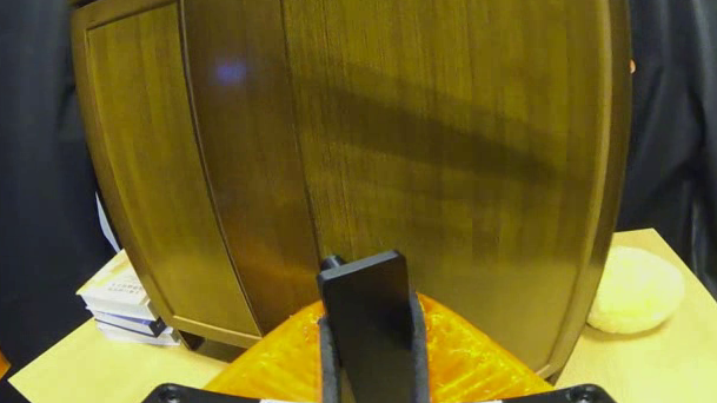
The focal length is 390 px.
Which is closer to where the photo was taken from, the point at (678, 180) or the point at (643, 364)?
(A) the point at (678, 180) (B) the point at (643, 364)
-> (B) the point at (643, 364)
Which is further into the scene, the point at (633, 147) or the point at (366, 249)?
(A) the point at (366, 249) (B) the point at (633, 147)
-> (B) the point at (633, 147)
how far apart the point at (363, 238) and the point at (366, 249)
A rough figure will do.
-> 6 mm
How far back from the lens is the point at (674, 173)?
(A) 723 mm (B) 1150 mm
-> (A) 723 mm
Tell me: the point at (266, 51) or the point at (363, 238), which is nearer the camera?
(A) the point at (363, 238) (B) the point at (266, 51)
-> (B) the point at (266, 51)
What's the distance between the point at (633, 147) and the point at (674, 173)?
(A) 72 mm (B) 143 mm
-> (B) 143 mm
